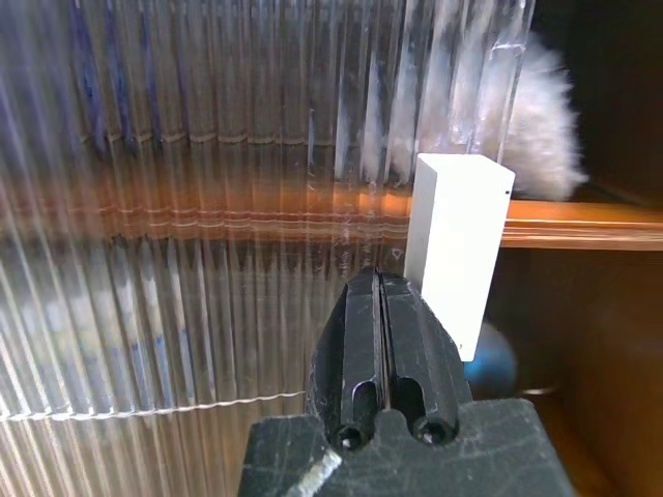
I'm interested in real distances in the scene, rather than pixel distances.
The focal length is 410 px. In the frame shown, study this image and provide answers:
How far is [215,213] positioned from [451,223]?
0.076 meters

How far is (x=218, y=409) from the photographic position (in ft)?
0.571

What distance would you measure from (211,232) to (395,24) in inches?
3.33

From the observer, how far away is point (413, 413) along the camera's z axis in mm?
69

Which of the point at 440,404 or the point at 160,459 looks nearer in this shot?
the point at 440,404

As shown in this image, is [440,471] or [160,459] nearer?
[440,471]

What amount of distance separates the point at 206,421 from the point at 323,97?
5.65 inches

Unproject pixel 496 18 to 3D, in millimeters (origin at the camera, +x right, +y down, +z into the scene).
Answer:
(46, -63, 109)

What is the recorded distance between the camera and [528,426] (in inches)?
2.38

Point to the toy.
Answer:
[539,134]

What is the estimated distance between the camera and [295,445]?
6.0cm

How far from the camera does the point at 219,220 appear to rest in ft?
0.443

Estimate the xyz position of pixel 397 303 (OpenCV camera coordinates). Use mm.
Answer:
(15, 12, 88)

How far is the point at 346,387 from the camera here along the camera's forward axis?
69mm

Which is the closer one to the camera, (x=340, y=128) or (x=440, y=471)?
(x=440, y=471)

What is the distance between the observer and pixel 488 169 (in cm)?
9.7

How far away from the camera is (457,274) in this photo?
0.333ft

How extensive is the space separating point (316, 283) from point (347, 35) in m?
0.082
